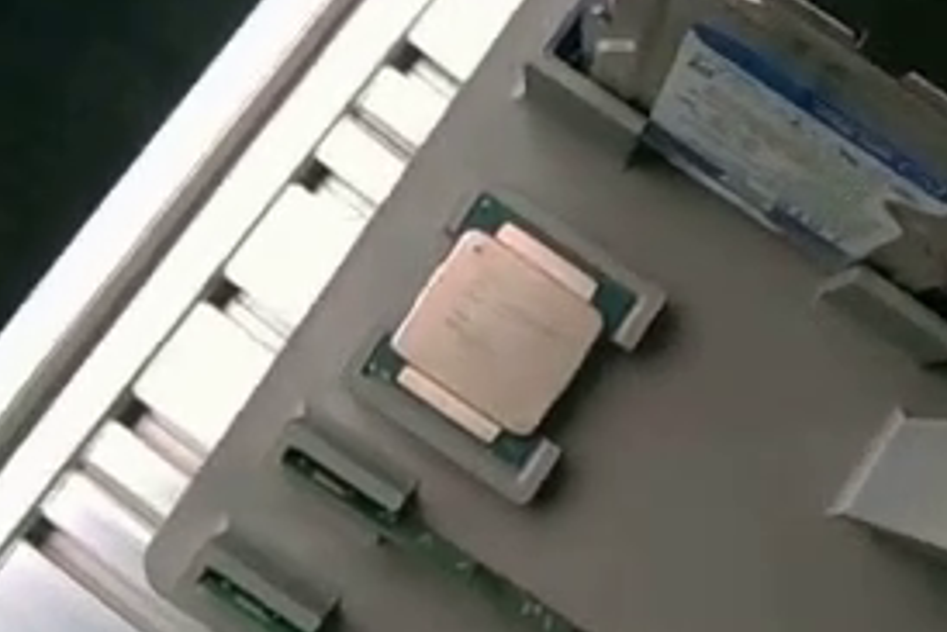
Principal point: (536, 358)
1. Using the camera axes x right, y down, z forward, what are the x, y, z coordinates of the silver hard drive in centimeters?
(5.3, -4.2, 25.9)
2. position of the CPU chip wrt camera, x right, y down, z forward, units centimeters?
(-0.9, -0.6, 34.2)
